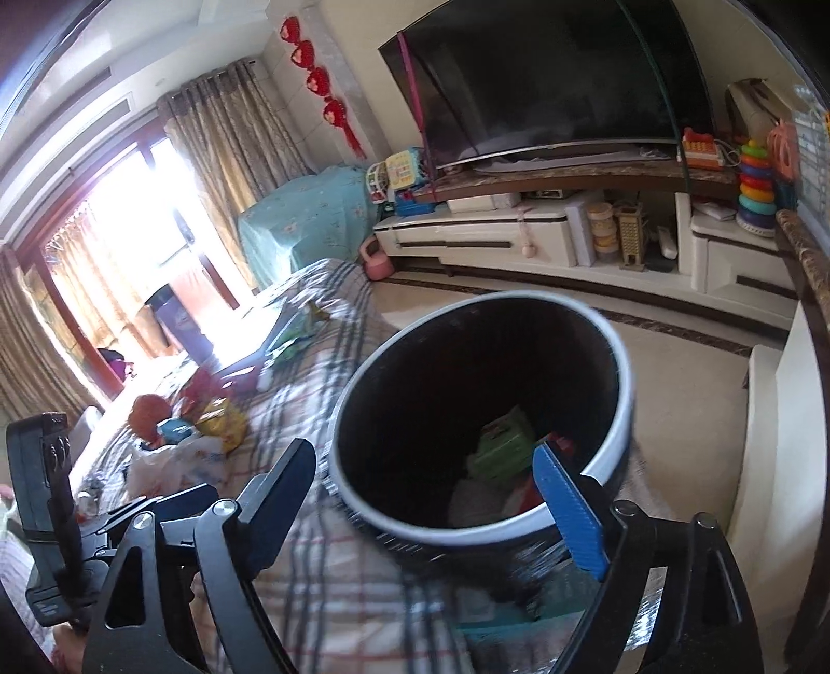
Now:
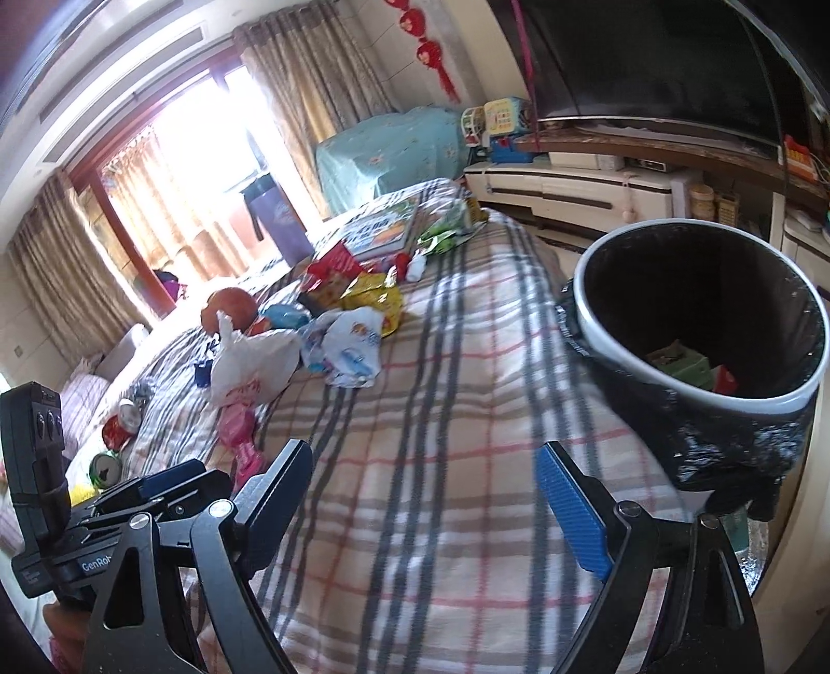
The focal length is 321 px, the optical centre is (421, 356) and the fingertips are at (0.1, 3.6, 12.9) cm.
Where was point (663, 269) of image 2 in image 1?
[470, 352]
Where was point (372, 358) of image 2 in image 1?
[217, 471]
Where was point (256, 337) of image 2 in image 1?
[152, 453]
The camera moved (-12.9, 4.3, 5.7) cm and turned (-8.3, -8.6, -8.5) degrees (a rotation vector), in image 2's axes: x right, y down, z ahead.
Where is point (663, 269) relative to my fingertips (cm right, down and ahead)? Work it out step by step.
Same point in image 1: (470, 352)
Lens distortion: too large to triangulate
Depth: about 21.7 cm
Right of the camera: about 21.5 cm
Down from the camera: about -7.7 cm
From the fingertips = (right, down, depth) - fingertips = (21.5, -7.7, 21.7) - (0.1, 3.6, 12.9) = (21.4, -11.3, 8.8) cm
Between the fingers? no
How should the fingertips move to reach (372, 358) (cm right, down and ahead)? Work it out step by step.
Same point in image 1: (217, 471)
Lens distortion: too large to triangulate
Depth: about 22.0 cm
Right of the camera = (x - centre x) * depth / focal length = (372 - 421) * 22.0 / 321 = -3.4 cm
Down from the camera = (y - centre y) * depth / focal length = (358 - 356) * 22.0 / 321 = 0.1 cm
From the fingertips = (right, down, depth) - fingertips = (-3.4, 0.1, 22.0) - (0.1, 3.6, 12.9) = (-3.5, -3.5, 9.1) cm
Between the fingers? no
